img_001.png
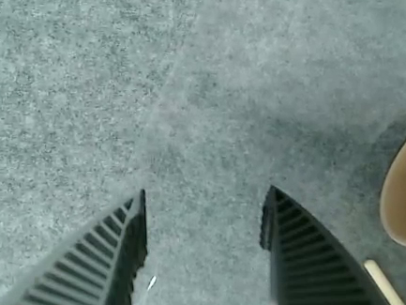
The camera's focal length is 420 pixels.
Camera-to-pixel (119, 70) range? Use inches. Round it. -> 9 inches
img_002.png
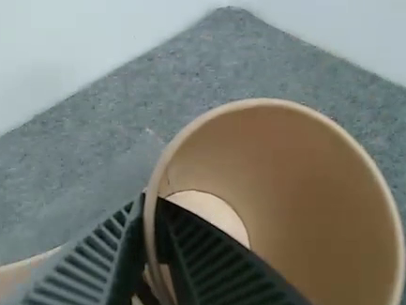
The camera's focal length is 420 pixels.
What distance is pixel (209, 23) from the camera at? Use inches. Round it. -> 24 inches
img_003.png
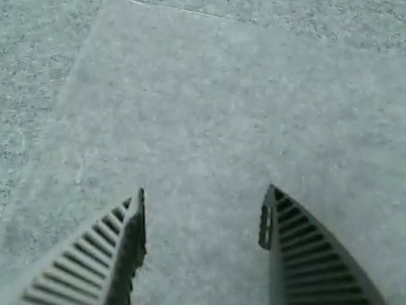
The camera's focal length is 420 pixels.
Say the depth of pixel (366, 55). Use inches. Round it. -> 15 inches
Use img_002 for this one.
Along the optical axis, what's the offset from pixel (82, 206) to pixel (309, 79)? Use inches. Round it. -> 6 inches
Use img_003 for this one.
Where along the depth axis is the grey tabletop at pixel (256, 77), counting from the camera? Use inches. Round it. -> 15 inches
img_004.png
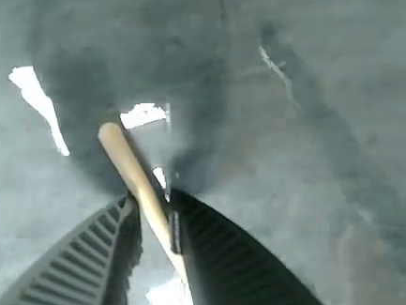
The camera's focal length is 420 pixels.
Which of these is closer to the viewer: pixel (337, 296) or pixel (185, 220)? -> Pixel (185, 220)
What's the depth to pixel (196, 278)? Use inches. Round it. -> 4 inches
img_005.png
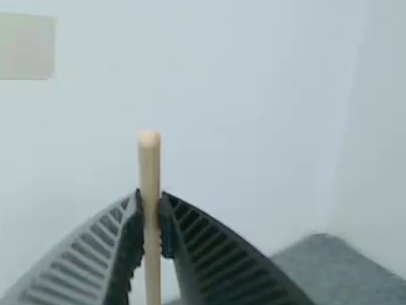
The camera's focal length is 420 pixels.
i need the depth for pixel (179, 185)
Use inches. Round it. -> 22 inches
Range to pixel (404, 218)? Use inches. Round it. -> 27 inches
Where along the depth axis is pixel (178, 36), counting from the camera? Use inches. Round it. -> 18 inches
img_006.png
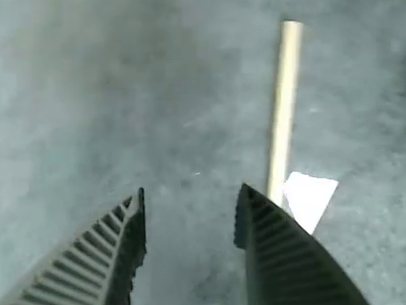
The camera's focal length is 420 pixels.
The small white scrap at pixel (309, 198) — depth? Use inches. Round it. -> 7 inches
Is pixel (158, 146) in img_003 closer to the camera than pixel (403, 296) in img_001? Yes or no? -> No
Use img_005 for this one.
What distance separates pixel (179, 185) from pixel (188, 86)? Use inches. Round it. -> 5 inches
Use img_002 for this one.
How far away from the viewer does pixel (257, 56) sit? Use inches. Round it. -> 22 inches
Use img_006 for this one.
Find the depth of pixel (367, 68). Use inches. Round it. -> 7 inches
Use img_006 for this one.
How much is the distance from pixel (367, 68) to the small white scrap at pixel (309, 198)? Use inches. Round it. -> 2 inches
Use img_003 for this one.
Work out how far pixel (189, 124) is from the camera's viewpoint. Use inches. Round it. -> 14 inches
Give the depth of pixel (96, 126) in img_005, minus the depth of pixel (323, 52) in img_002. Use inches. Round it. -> -5 inches
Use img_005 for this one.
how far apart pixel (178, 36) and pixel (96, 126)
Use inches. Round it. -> 5 inches
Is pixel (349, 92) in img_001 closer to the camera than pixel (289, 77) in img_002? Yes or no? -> Yes
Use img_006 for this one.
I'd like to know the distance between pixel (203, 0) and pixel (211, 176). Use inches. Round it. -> 3 inches
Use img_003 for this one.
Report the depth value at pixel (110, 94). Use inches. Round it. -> 14 inches
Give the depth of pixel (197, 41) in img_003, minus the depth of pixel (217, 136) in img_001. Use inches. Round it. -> 6 inches
